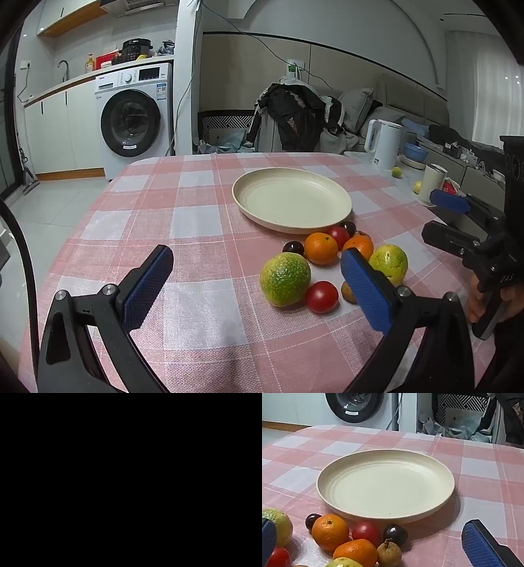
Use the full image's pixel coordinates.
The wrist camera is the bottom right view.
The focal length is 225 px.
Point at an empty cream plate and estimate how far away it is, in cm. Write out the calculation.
Position in the image: (385, 485)
Endpoints: (316, 484), (455, 487)
Apparent size = √((455 - 316)² + (487 - 484)²) = 139 px
Physical size ≈ 19.2 cm
Depth = focal length · physical size / apparent size = 225 · 19.2 / 139 = 31.1 cm
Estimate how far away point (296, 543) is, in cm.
23.3
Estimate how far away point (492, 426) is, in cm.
138.9
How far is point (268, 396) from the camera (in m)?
2.405
